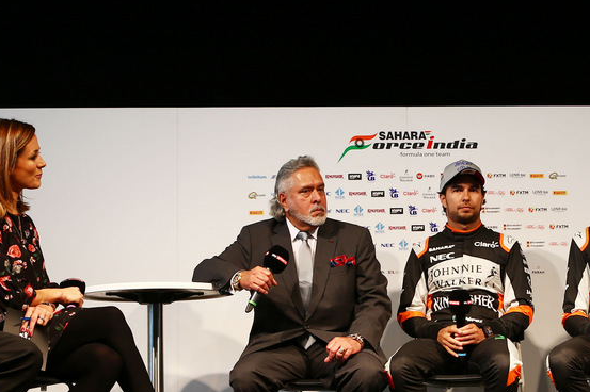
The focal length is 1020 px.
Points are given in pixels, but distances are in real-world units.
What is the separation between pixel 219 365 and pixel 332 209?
843 millimetres

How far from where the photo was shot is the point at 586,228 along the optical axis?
4.03 m

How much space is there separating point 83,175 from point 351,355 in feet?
5.16

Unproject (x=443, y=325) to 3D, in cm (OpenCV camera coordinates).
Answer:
(58, 51, 392)

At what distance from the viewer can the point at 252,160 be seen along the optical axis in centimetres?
457

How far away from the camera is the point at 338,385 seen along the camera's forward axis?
3.72 metres

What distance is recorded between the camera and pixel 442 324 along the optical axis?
12.9ft

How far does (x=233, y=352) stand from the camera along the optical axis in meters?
4.45

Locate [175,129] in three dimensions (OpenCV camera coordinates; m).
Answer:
(-0.52, -0.29, 4.61)

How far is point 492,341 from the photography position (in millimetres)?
3684

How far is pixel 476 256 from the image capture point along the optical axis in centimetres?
404

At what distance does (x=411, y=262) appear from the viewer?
416cm

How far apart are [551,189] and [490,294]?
74 cm

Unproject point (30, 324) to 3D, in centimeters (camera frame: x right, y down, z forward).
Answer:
(-81, 40, 325)

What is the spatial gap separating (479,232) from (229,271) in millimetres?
1033

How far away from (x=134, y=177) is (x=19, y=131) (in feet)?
3.56

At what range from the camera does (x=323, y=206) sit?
13.7 ft

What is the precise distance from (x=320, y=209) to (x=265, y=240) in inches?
10.1
